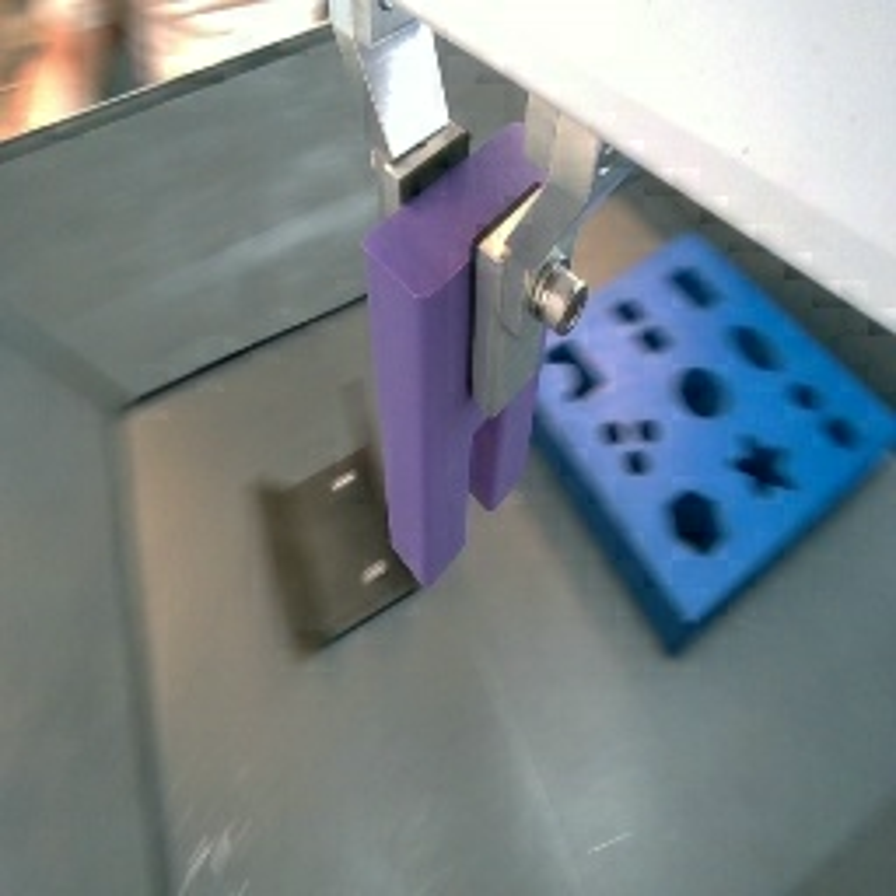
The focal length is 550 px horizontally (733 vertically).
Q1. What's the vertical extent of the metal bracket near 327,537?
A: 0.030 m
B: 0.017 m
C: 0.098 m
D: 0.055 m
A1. A

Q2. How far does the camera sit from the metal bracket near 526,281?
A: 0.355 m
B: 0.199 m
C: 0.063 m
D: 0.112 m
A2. D

